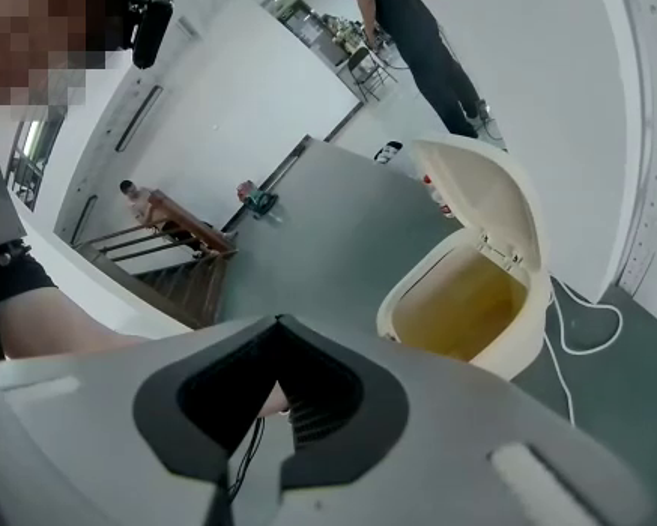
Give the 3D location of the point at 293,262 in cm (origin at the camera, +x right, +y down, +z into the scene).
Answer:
(-25.0, -0.2, 166.4)

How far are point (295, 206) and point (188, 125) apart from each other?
2.290 m

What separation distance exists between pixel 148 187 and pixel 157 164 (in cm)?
42.2

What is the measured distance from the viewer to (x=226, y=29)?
1.959m

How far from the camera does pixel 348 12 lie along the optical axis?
10.157 feet

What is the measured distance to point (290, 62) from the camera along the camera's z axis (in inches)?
100.24

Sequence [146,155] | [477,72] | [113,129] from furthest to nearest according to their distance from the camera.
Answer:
[146,155]
[113,129]
[477,72]

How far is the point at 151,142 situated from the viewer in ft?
8.085

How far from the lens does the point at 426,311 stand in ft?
1.545

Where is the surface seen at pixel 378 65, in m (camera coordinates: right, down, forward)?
(0.921, -2.948, 2.695)

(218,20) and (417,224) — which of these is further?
(218,20)

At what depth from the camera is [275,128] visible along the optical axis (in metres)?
3.028

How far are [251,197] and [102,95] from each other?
229.3 centimetres

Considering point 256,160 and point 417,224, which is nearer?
point 417,224

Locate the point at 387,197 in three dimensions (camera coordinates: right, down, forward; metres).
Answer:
(0.352, -0.370, 1.300)

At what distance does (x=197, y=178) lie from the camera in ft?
9.931

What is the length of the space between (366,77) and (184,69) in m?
2.806

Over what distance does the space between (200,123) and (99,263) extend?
2633 millimetres

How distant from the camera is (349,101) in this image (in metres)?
3.155

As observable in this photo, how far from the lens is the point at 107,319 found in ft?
3.840

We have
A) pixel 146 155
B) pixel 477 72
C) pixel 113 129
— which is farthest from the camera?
pixel 146 155

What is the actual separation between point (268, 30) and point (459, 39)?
2.761 meters
